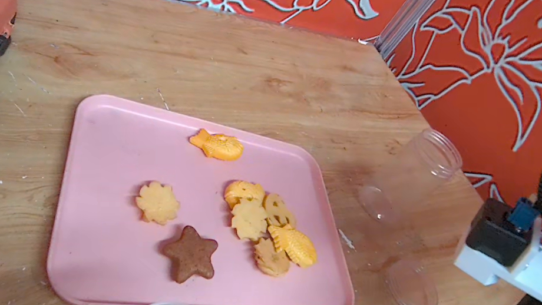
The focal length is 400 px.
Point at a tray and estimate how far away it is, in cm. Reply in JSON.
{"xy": [128, 147], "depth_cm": 42.1}
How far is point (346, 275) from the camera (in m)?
0.441
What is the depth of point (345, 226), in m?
0.506
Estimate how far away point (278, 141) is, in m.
0.523
